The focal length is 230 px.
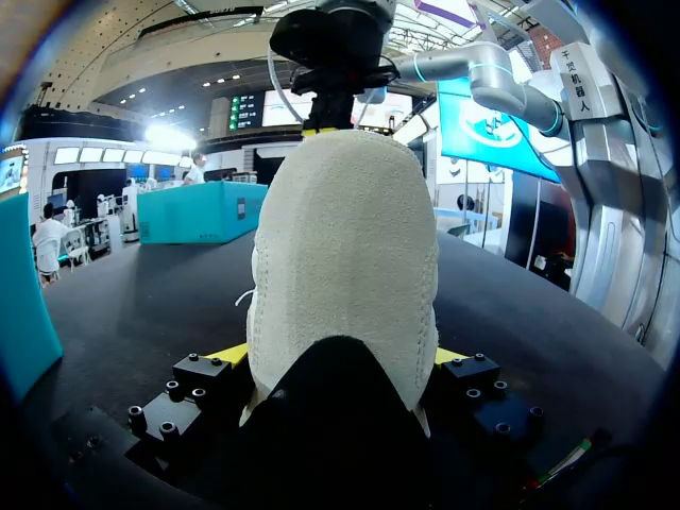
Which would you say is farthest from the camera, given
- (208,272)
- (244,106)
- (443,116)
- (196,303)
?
(244,106)

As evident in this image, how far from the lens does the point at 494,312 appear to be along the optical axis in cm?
19.8

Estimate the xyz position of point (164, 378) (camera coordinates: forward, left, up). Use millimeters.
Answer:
(97, 113, -77)

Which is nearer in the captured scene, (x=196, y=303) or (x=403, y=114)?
(x=196, y=303)

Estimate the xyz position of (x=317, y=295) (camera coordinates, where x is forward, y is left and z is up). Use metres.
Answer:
(0.075, 0.007, -0.012)

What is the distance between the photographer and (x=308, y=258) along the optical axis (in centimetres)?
7.5

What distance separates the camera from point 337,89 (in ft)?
0.595

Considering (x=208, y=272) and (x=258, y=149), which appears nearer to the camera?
(x=208, y=272)

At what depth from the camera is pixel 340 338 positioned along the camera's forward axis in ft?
0.239

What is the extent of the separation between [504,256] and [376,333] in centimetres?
210.0

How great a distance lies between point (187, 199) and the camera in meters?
0.416

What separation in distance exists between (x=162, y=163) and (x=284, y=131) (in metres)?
3.321

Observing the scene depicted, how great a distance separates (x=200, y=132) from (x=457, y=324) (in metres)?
6.749

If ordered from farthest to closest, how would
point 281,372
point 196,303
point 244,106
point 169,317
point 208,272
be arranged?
point 244,106
point 208,272
point 196,303
point 169,317
point 281,372

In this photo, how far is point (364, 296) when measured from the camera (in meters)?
0.075

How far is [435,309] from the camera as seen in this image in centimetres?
21.1

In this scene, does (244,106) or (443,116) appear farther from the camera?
(244,106)

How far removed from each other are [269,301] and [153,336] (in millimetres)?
150

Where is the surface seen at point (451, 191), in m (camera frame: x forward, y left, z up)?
(3.800, -2.177, 1.323)

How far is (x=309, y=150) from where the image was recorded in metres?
0.077

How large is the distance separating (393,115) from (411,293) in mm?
6235

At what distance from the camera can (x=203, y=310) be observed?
7.41 inches
